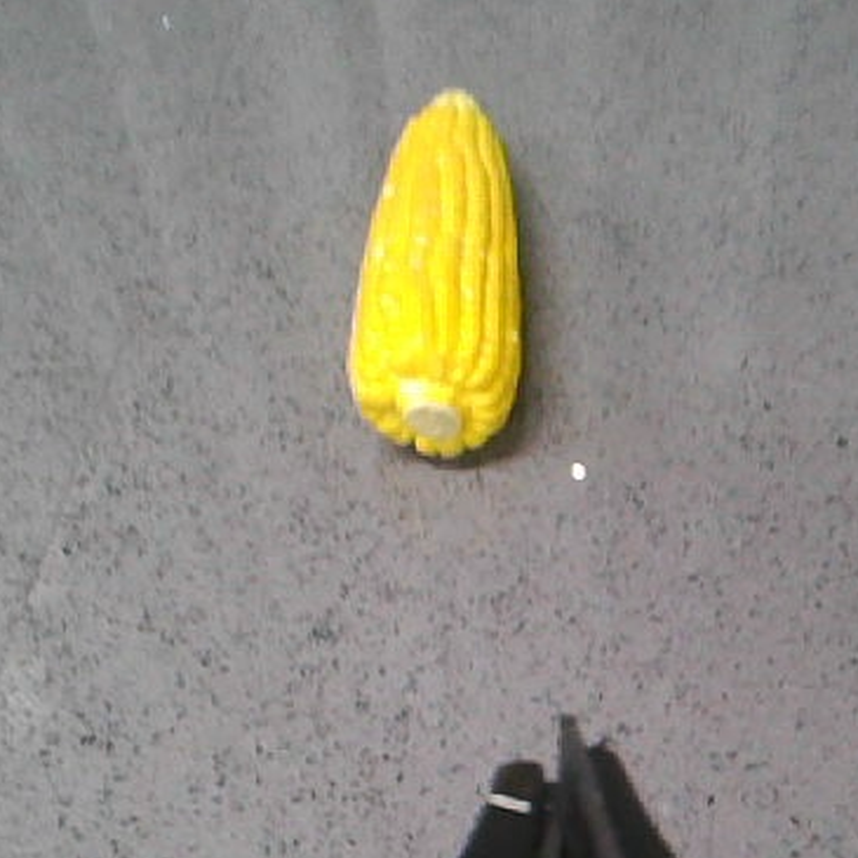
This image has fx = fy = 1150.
The left/right gap between the gripper fingers and the corn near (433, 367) measures 1.4in left.
Along the gripper's pointing direction, the corn lies ahead of the fingertips by 8.9in.
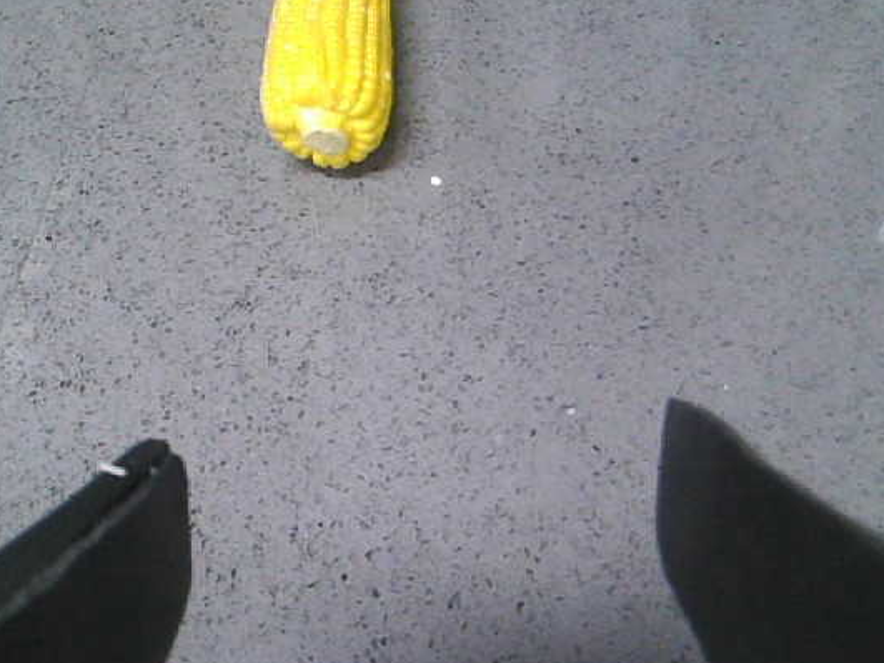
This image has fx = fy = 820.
The left/right gap between the gripper fingers and the corn measures 1.4in left.
Along the gripper's pointing direction, the corn lies ahead of the fingertips by 8.5in.
